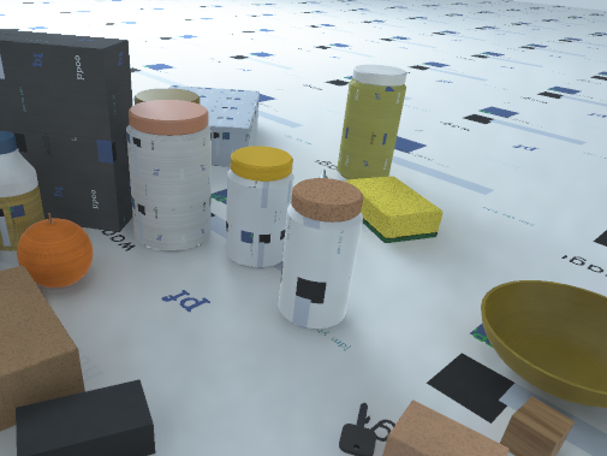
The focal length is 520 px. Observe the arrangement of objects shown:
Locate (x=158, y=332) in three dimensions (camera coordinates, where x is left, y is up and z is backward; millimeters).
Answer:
(126, -91, -438)

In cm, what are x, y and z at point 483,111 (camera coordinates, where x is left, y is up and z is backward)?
(-39.3, 25.4, -122.7)

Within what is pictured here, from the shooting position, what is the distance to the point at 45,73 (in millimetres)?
512

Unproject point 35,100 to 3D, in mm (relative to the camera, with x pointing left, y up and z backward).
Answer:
(277, 132, -526)

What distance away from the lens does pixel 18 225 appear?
49.3 cm

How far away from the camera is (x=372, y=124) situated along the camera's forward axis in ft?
2.438

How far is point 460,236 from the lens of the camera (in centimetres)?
66.2

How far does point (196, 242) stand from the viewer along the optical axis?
0.564m

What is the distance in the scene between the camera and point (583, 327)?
1.604ft

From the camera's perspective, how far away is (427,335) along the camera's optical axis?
478mm

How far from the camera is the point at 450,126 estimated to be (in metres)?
1.093

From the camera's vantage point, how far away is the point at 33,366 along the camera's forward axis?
0.324 meters
